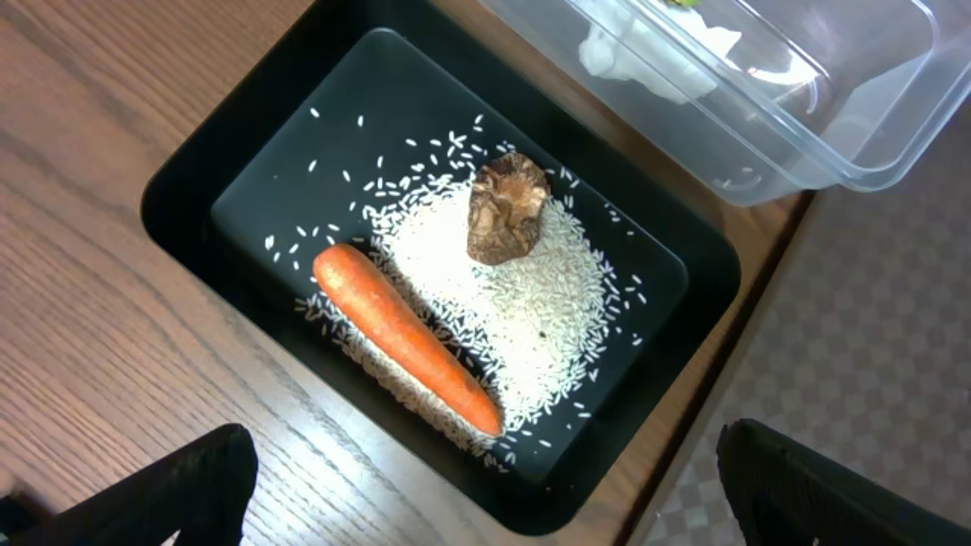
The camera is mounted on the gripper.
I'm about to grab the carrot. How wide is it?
0.9 inches
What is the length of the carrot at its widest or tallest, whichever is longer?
5.1 inches
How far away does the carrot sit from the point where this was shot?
10.0 inches
